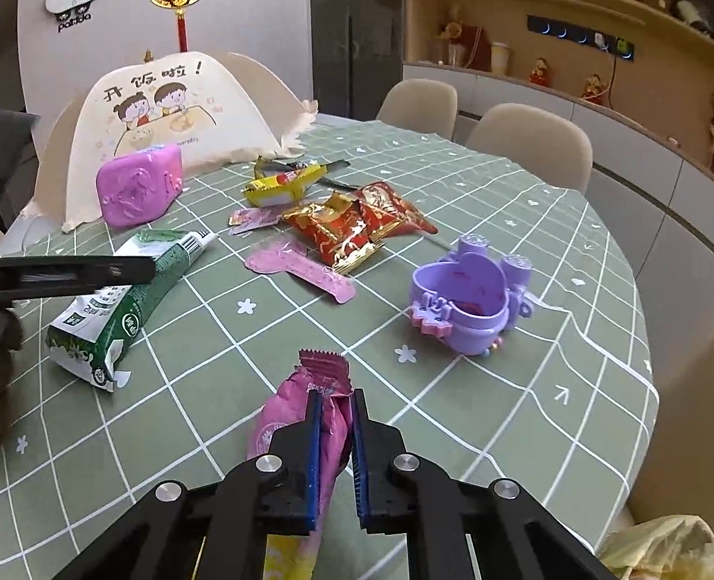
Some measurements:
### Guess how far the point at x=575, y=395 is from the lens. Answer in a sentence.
Along the camera's viewing axis, the point at x=575, y=395 is 16.8 centimeters out.

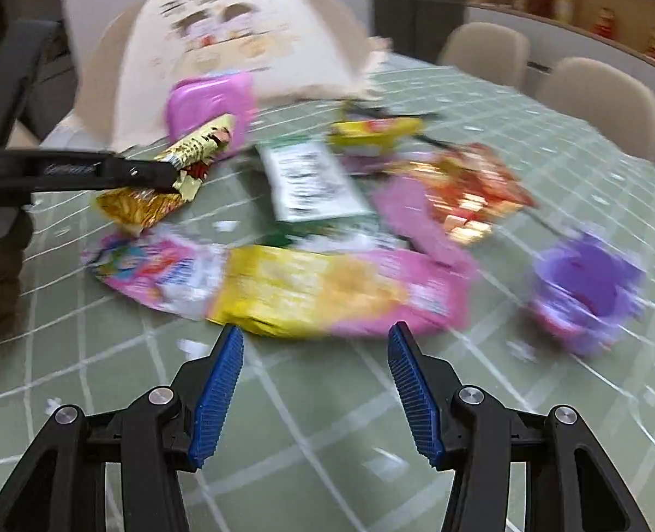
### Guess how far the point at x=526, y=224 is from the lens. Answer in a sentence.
Along the camera's viewing axis, the point at x=526, y=224 is 23.7 centimeters out.

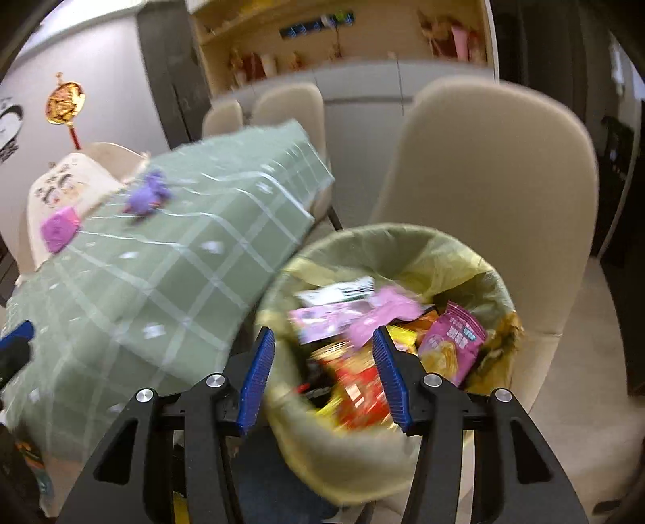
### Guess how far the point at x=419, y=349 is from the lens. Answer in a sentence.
Along the camera's viewing axis, the point at x=419, y=349 is 20.1 centimeters out.

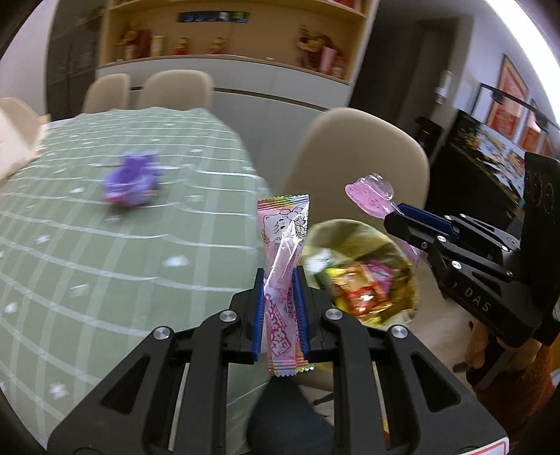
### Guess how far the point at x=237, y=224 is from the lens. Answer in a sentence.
Along the camera's viewing axis, the point at x=237, y=224 is 23.9 centimeters out.

